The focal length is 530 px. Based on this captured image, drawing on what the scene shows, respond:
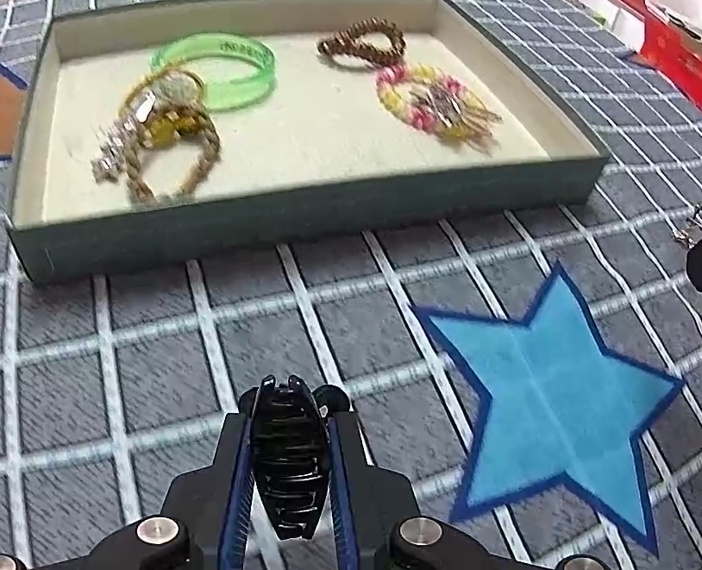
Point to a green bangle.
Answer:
(211, 69)

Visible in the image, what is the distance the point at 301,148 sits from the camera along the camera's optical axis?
0.27m

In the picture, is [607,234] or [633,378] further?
[607,234]

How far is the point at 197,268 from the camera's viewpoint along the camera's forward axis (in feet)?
0.69

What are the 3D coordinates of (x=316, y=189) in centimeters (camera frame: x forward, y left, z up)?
(20.4, 1.3, 3.7)

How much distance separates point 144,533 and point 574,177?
0.849ft

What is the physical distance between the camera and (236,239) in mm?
213

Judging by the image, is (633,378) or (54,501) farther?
(633,378)

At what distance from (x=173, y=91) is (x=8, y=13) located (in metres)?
0.26

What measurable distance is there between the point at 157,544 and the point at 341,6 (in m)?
0.37

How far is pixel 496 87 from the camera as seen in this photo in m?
0.34

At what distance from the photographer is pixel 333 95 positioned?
30.3 cm

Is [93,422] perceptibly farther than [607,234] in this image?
No

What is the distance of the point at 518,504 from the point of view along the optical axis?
17.0cm

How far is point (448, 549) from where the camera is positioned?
0.07 m

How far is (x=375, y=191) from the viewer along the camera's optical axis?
21.8 centimetres

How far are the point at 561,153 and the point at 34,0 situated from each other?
1.503 feet

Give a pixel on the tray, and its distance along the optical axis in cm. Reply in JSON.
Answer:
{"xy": [304, 229], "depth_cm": 22.4}

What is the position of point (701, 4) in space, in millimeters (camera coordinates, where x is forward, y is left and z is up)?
(1546, -1414, 1088)
